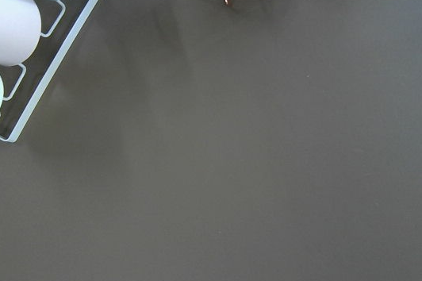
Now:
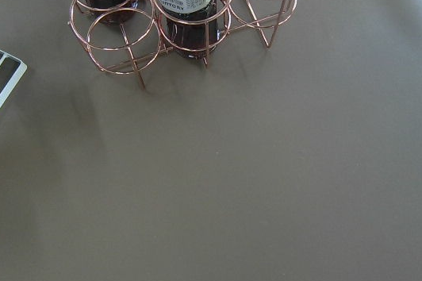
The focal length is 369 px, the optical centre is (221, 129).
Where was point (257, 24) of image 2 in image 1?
out of view
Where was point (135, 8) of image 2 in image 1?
out of view
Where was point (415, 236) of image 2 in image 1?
out of view
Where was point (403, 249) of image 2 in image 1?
out of view
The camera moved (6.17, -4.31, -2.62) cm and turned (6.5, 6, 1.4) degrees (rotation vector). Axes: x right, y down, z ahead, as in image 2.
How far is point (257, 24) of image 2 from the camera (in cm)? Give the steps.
Match in image 1: out of view, so can't triangulate
Depth by eye: about 50.6 cm
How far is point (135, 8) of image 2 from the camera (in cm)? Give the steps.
Match in image 1: out of view, so can't triangulate
Depth by eye: about 49.0 cm
